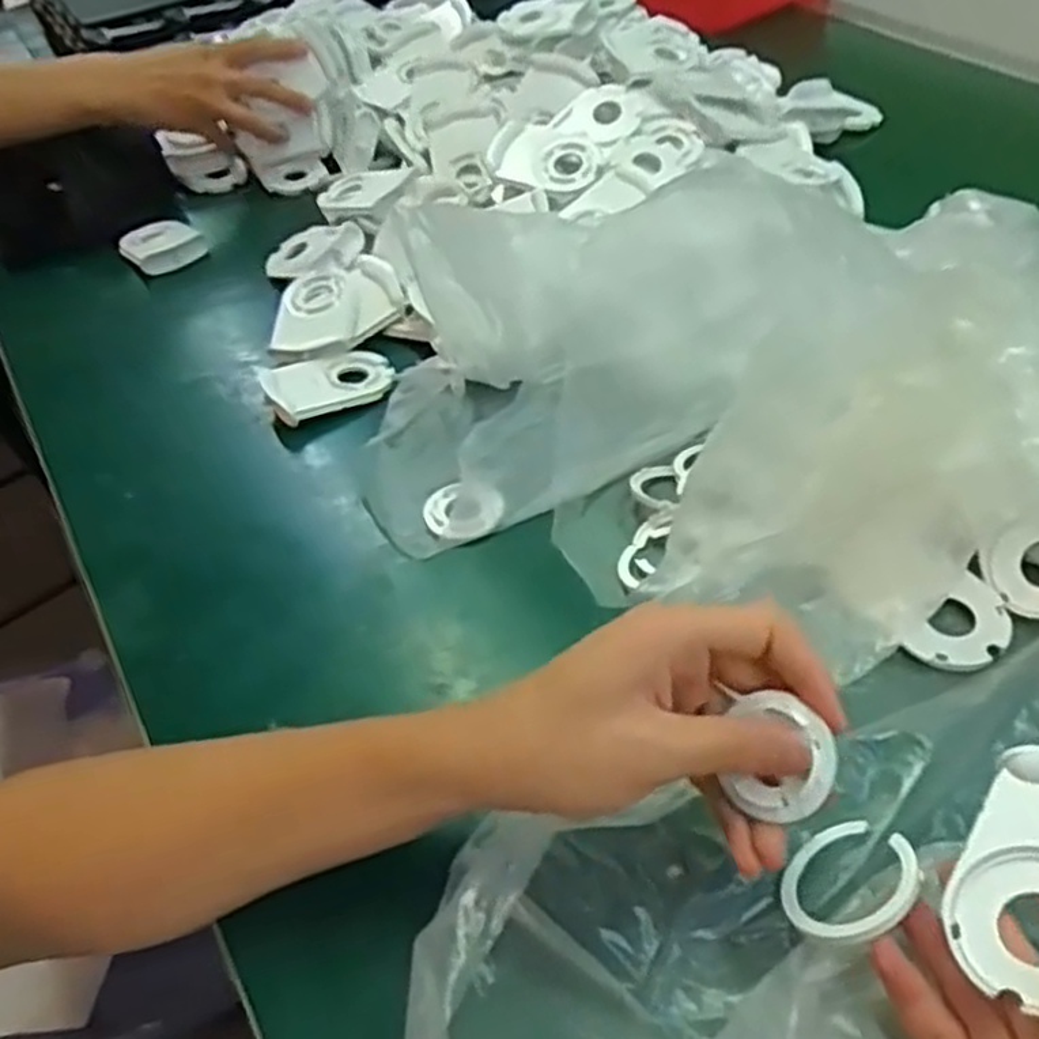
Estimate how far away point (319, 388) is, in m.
0.619
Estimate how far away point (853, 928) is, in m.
0.351
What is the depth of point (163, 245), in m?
0.781
